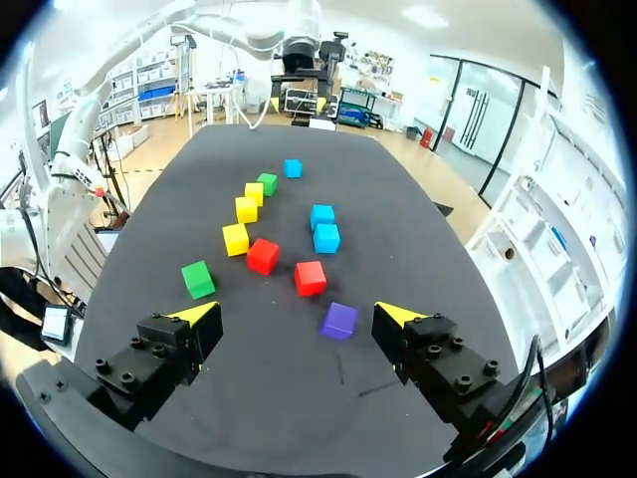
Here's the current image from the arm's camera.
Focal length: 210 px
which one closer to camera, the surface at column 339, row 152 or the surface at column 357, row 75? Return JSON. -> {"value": "surface at column 339, row 152"}
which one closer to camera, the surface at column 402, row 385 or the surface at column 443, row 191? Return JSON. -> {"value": "surface at column 402, row 385"}
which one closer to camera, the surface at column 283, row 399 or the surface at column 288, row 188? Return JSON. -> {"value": "surface at column 283, row 399"}
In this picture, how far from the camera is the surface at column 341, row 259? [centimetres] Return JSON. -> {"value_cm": 30.0}
